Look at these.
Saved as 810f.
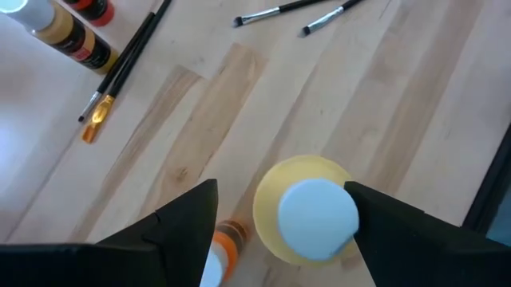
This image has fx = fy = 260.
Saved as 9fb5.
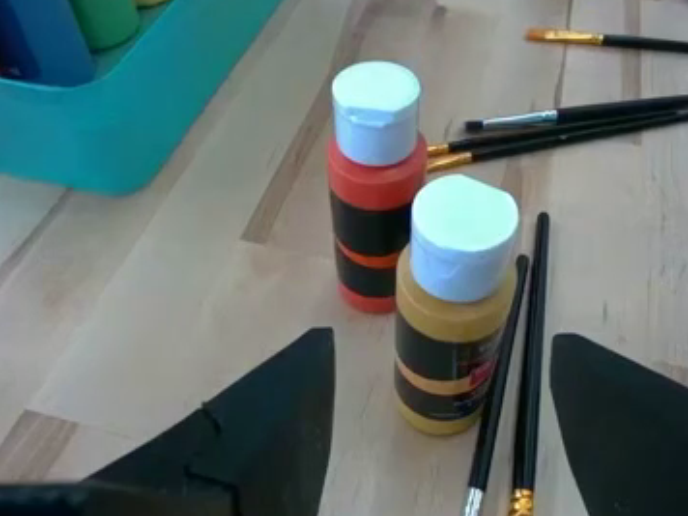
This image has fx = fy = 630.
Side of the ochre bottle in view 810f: left.
